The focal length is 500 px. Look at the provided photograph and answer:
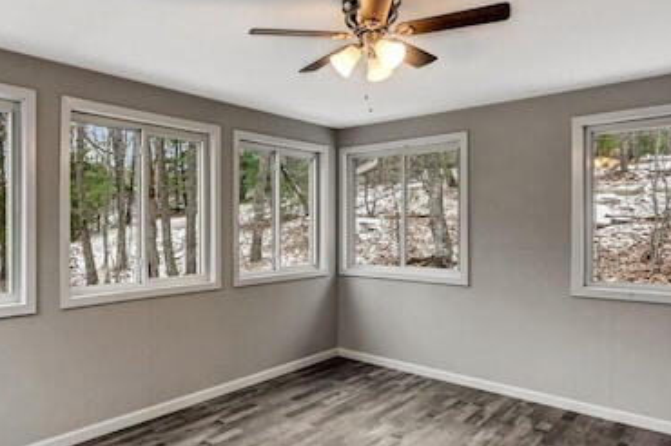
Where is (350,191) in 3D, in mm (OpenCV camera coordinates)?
(121, -351, 5580)

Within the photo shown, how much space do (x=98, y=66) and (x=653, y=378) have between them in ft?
14.5

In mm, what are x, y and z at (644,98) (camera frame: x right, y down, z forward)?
(2165, -907, 4090)

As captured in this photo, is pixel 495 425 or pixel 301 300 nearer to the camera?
pixel 495 425

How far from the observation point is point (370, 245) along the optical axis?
5.48 meters

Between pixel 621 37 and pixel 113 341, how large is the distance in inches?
144

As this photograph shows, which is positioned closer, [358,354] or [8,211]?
[8,211]

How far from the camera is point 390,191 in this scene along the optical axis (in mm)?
5338

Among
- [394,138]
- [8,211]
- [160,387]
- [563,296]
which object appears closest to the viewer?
[8,211]

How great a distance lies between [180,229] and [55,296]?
1.20m

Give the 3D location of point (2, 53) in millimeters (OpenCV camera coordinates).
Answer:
(-1995, -1021, 2680)

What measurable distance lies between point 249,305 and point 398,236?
5.61 ft

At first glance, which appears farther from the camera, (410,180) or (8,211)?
(410,180)

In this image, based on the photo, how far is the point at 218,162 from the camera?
13.6 ft

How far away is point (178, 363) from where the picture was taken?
12.5ft

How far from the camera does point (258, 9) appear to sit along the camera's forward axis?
244 cm

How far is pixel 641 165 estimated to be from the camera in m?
4.22

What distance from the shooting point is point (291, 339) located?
195 inches

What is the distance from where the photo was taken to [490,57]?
11.1 ft

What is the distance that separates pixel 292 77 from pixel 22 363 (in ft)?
8.51

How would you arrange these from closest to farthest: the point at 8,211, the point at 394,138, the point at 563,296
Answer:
the point at 8,211
the point at 563,296
the point at 394,138

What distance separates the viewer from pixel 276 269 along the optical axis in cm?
493

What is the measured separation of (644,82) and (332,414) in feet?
11.0
